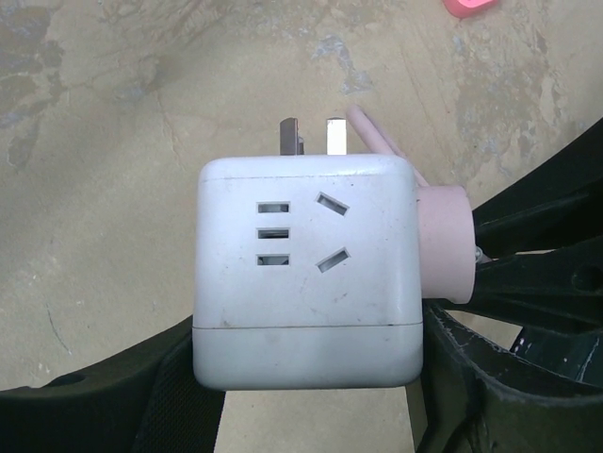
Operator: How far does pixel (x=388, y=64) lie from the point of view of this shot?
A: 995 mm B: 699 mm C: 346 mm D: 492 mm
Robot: C
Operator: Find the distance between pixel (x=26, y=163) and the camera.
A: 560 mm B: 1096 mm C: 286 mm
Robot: C
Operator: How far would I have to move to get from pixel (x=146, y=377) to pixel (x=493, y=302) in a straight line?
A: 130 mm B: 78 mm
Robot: A
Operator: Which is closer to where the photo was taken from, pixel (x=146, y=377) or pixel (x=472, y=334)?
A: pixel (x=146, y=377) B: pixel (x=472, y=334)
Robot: A
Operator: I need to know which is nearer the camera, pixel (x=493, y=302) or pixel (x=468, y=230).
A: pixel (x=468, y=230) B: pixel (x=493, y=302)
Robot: A
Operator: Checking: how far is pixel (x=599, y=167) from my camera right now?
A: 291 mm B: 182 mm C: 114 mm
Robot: C
